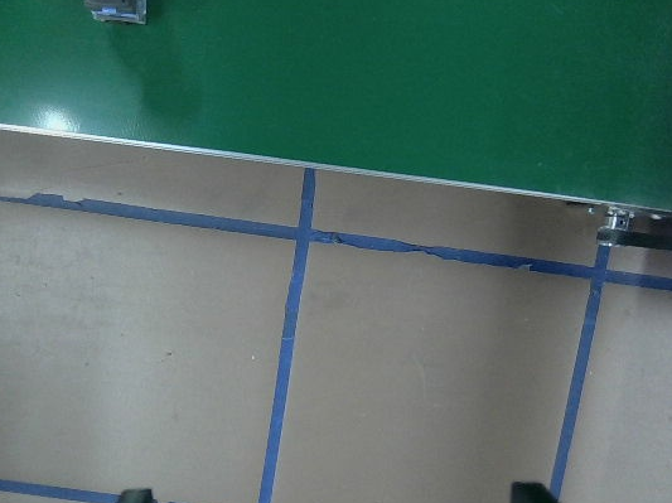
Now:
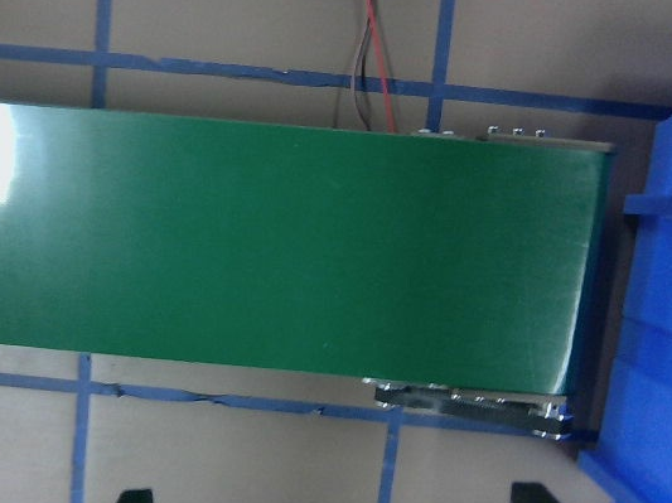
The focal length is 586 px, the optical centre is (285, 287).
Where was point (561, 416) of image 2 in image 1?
out of view
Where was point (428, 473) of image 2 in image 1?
[626, 331]
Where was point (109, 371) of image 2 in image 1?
[329, 219]
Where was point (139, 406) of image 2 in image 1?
[355, 255]
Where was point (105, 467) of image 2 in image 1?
[316, 314]
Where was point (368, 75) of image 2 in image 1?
out of view
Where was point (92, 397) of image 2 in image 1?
[311, 245]
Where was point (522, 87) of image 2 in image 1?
out of view
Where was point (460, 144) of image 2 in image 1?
out of view
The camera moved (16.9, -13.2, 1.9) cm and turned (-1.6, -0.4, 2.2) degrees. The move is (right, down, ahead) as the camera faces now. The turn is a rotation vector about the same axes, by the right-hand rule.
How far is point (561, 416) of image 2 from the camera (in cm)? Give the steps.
Match in image 1: out of view, so can't triangulate
Depth by eye ≈ 36.9 cm
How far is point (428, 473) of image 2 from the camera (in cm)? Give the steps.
Match in image 1: (626, 331)
Lens distortion: small
With the camera's turn undone = (626, 331) rotated by (1.6, 0.4, -2.2) degrees = (632, 301)
Parallax in x = 632 - 428 = 204 px
Pixels from centre = 632 - 285 = 347 px
Depth = (focal length · move right - pixels from centre · move ahead) / parallax = (586 · 16.9 - 347 · 1.9) / 204 = (9903.4 - 659.3) / 204 = 9244.1 / 204 = 45.3 cm
